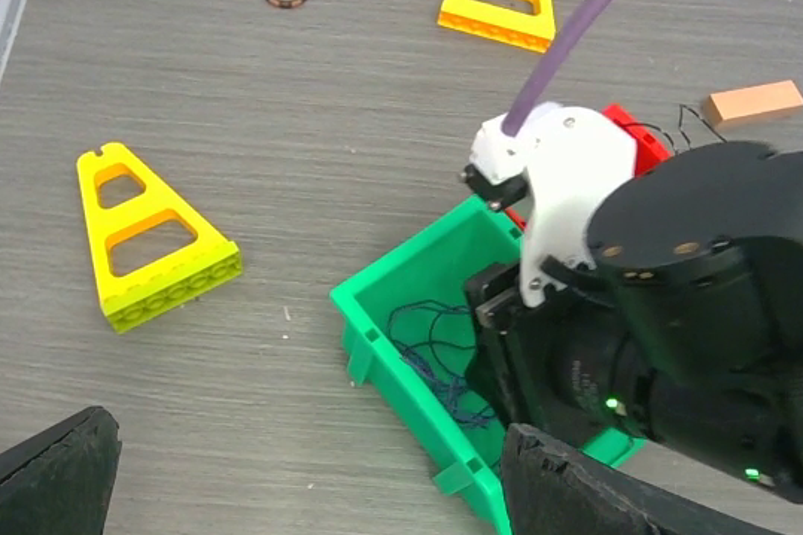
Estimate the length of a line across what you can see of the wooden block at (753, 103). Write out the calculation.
Physical span ≈ 8.2 cm
Endpoints: (705, 113), (802, 95)
Span in the image = √((802 − 705)² + (113 − 95)²) = 99 px
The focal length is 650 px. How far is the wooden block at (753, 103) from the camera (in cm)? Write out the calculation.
Depth = focal length × physical span ÷ span in the image = 650 × 8.2 ÷ 99 = 53.8 cm
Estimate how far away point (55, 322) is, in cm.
43.7
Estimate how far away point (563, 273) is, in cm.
26.6
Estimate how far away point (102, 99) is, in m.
0.50
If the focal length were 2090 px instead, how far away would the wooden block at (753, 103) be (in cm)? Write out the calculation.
Depth = focal length × physical span ÷ span in the image = 2090 × 8.2 ÷ 99 = 173.1 cm
